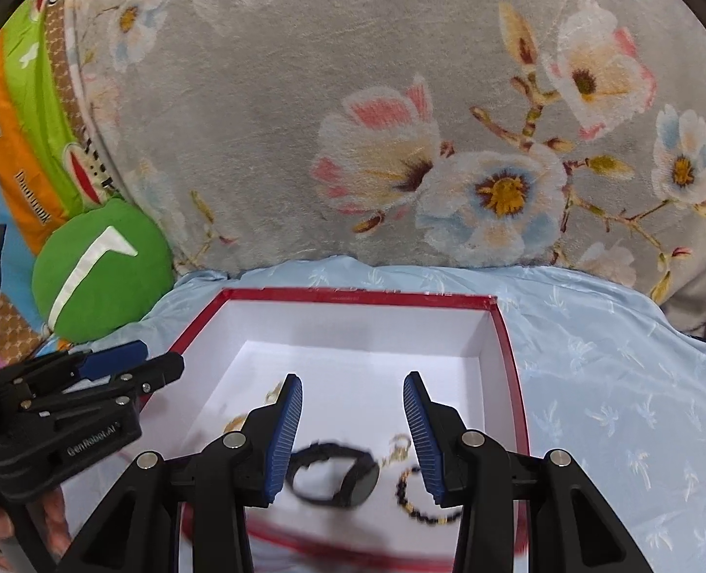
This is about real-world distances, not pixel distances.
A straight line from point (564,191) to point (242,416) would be 48.8 centimeters long.
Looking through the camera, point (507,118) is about 27.8 centimeters away.
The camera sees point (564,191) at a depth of 31.5 centimeters.
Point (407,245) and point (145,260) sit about 52.0 centimeters from each other.
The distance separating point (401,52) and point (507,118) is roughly 14.1 centimeters.
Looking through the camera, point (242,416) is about 29.6 centimeters away.
